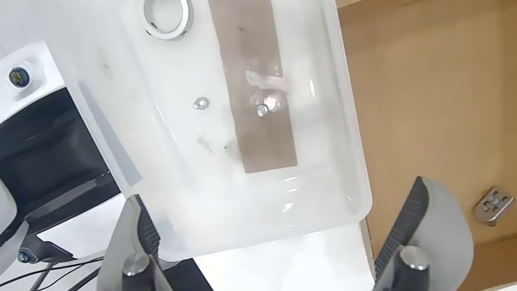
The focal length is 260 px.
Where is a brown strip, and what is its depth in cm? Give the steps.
Location: (246, 54)
Edges: (223, 65), (279, 52)
Size in pixels = sqrt((279 - 223)**2 + (65 - 52)**2) = 57 px
True size ~ 5.7 cm
Distance from the camera = focal length * true size / size in pixels = 260 * 5.7 / 57 = 26.0 cm
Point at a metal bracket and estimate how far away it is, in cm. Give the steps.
Location: (493, 204)
Edges: (479, 221), (504, 191)
Size in pixels = sqrt((504 - 479)**2 + (221 - 191)**2) = 39 px
True size ~ 4.2 cm
Distance from the camera = focal length * true size / size in pixels = 260 * 4.2 / 39 = 28.0 cm
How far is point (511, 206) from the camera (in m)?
0.31
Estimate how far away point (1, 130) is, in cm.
63.1
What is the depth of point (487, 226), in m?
0.32
